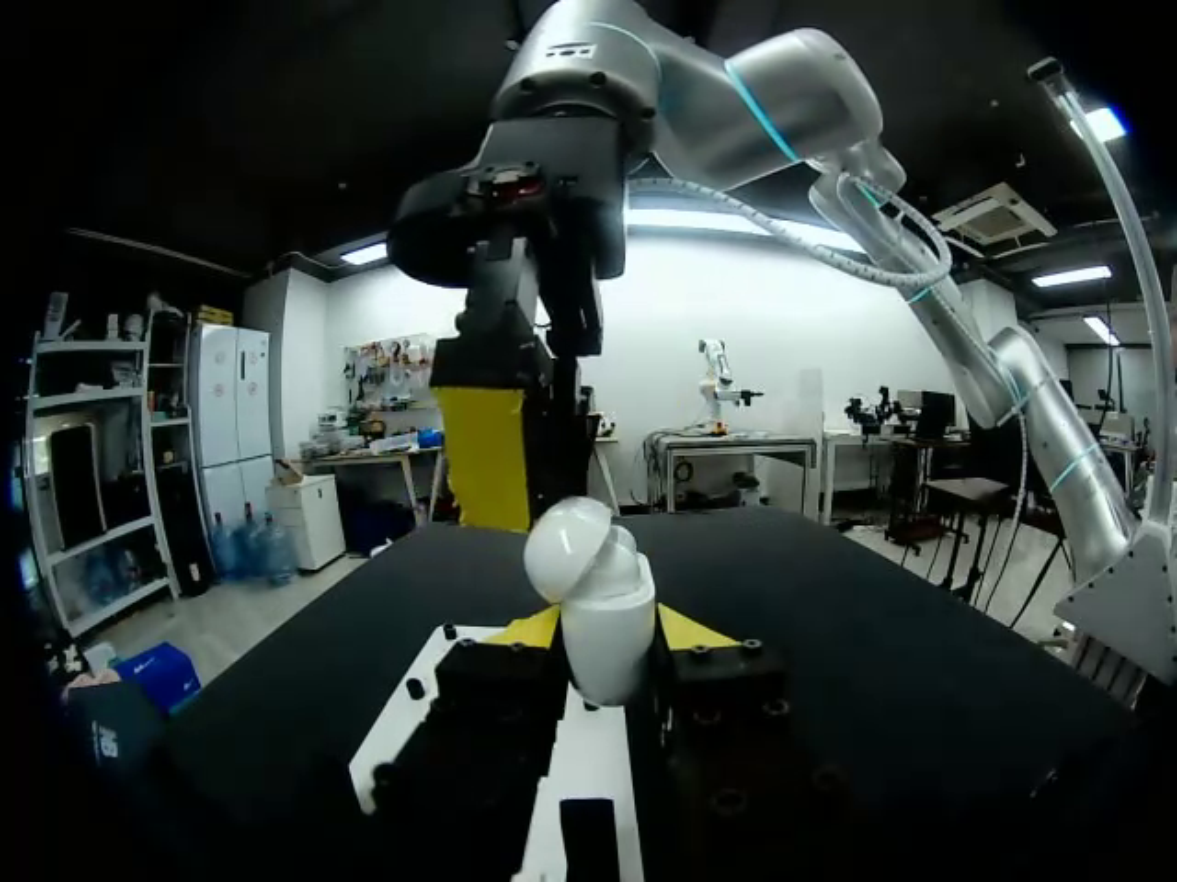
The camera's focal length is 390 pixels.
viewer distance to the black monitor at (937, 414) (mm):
1964
